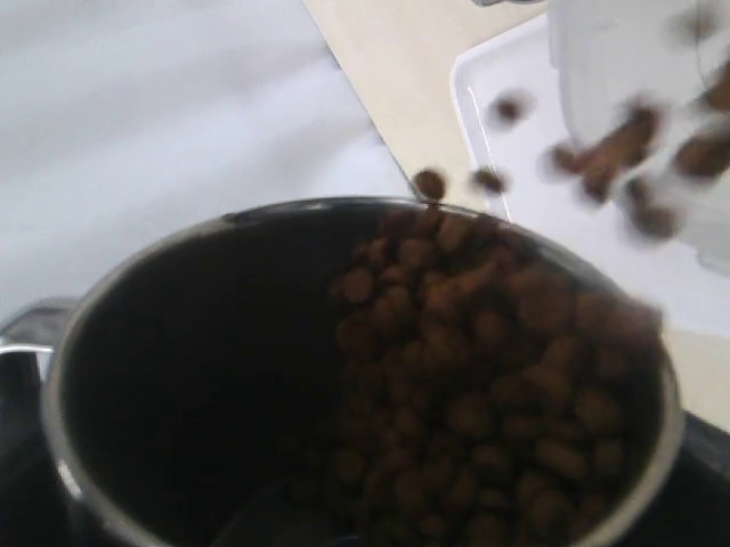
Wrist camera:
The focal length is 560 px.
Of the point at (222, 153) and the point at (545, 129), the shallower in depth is the point at (545, 129).
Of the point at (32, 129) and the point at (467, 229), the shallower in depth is the point at (467, 229).
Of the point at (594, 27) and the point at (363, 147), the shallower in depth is the point at (594, 27).
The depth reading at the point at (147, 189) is 515 millimetres.
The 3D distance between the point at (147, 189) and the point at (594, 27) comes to 464 millimetres.
